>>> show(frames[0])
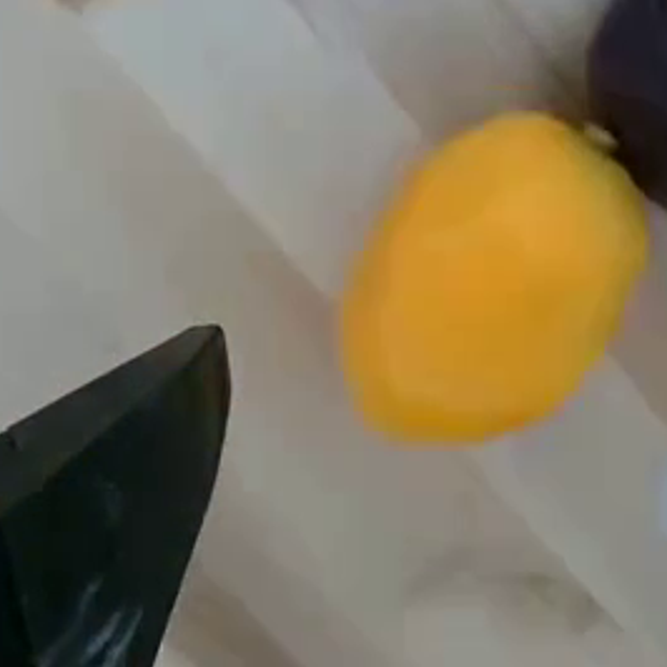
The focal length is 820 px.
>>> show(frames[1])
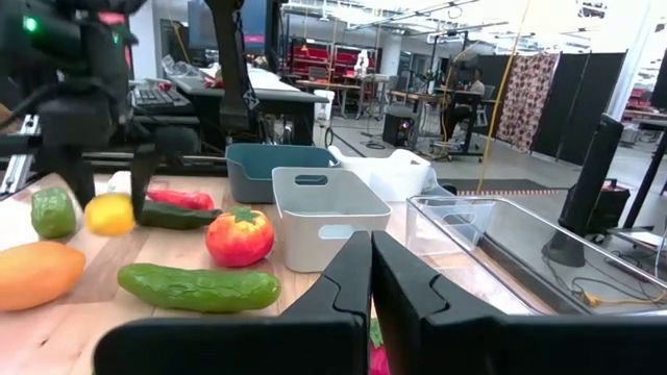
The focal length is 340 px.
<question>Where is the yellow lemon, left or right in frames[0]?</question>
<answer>right</answer>
